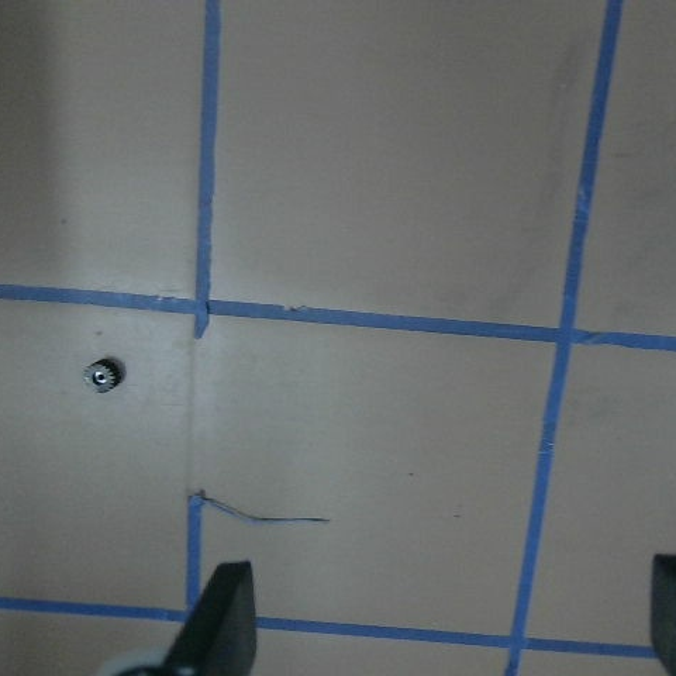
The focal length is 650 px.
### The small black toothed bearing gear is on the left or the right of the end effector?
left

### Give the along-axis distance from the fingertip plane to the small black toothed bearing gear. Give it in centimeters.
28.7 cm

